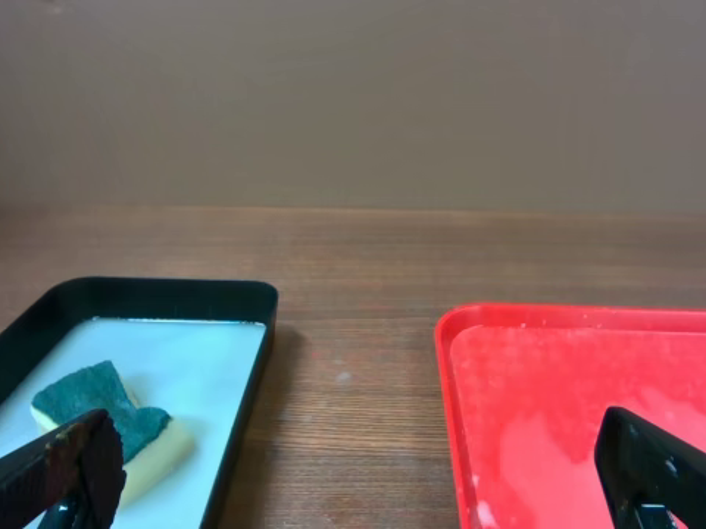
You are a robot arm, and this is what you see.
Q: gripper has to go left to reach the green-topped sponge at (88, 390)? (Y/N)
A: Y.
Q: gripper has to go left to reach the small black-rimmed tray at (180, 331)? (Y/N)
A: Y.
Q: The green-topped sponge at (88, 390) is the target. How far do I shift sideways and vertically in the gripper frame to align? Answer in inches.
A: Left by 6.6 in; down by 5.0 in.
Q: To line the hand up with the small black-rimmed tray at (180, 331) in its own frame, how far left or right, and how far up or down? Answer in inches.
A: Left by 5.8 in; down by 5.8 in.
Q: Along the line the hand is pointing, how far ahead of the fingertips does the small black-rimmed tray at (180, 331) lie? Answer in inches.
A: 10.1 in.
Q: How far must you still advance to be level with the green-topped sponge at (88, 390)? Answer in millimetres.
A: 160 mm.
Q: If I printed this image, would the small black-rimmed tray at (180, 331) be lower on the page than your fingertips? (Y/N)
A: N.
